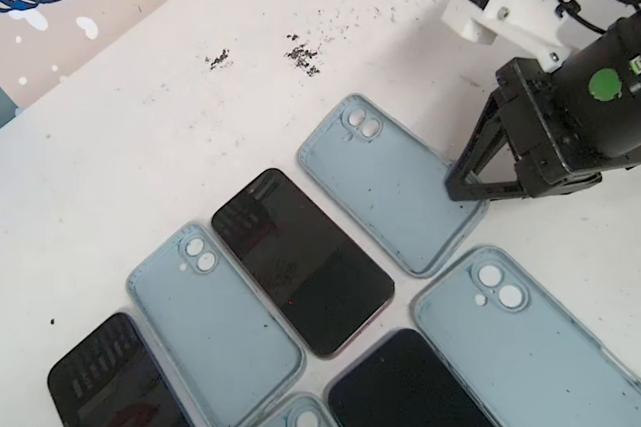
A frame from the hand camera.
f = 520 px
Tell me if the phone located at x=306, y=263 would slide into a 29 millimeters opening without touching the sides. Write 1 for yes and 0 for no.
0

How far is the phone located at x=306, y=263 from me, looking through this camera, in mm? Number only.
385

